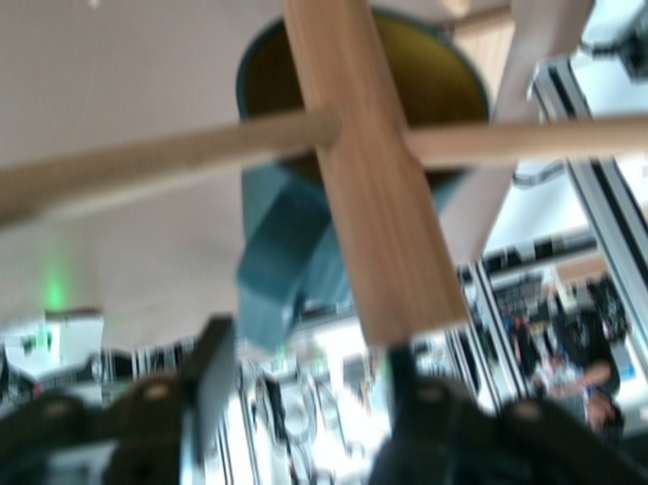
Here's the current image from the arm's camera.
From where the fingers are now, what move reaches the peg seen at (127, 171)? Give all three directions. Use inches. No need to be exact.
left: 1 inch / up: 3 inches / back: 3 inches
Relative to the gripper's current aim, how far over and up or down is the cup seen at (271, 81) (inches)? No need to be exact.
left: 0 inches / up: 3 inches
